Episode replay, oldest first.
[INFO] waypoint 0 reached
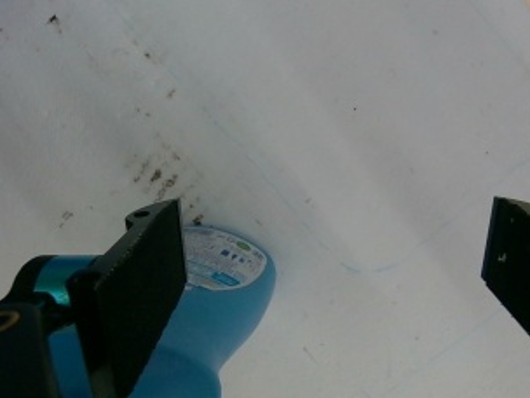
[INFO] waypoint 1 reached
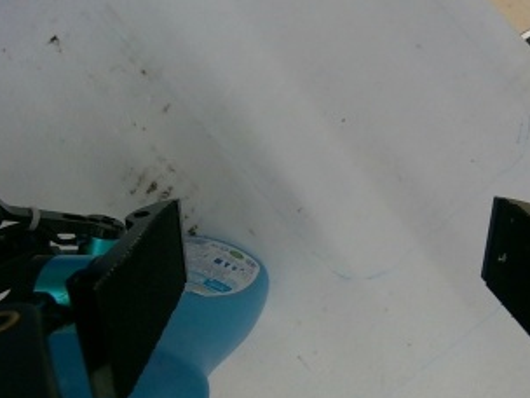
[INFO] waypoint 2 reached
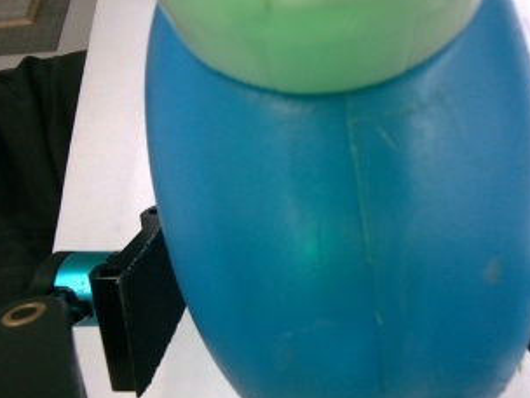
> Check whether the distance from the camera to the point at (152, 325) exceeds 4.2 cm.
yes
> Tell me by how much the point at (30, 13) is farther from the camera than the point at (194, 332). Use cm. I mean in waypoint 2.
108.8 cm
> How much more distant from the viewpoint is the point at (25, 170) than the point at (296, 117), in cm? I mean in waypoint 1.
4.3 cm
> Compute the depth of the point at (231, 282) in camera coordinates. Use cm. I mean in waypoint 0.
22.9 cm
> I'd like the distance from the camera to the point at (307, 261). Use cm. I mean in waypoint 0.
27.5 cm
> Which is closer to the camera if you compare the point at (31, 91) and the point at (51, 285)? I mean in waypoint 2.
the point at (51, 285)
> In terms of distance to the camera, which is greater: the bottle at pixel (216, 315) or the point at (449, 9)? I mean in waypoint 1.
the point at (449, 9)
